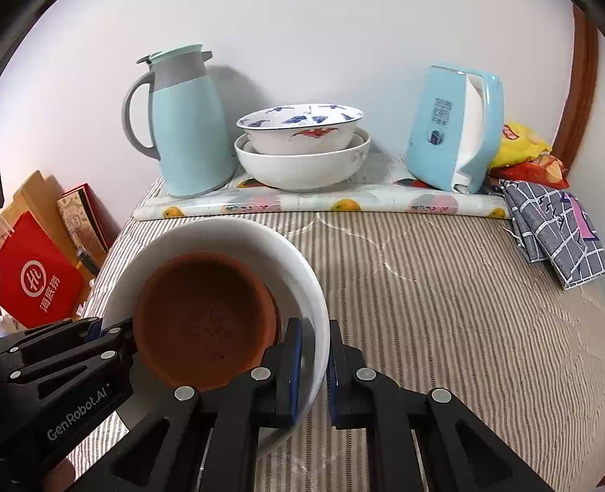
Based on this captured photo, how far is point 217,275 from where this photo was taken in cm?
12.1

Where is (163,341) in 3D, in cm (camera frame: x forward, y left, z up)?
(10.0, 6.9, -4.5)

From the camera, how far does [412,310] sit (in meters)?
0.220

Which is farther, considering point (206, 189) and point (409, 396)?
point (206, 189)

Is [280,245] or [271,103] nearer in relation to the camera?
[280,245]

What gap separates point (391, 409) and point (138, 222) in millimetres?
427

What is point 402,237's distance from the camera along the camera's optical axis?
0.288 metres

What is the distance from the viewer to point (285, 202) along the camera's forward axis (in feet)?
1.021

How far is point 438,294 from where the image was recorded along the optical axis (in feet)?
0.754

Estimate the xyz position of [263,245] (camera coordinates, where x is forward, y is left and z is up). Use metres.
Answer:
(0.123, 0.019, 0.000)

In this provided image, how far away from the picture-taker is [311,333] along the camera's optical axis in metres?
0.104

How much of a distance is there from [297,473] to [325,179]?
30.9cm

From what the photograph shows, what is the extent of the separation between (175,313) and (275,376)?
69 mm

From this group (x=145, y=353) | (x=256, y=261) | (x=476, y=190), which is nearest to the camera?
(x=145, y=353)

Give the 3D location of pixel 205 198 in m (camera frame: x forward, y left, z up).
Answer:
(0.328, 0.138, 0.069)

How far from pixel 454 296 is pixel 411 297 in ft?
0.175

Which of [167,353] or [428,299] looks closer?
[167,353]

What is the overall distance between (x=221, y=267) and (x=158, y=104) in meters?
0.301

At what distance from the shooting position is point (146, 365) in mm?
86

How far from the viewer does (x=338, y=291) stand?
0.242 meters

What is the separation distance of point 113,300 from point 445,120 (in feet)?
1.340

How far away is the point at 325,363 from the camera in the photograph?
0.085m

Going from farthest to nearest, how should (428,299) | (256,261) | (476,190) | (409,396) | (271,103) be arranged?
(271,103), (476,190), (428,299), (256,261), (409,396)
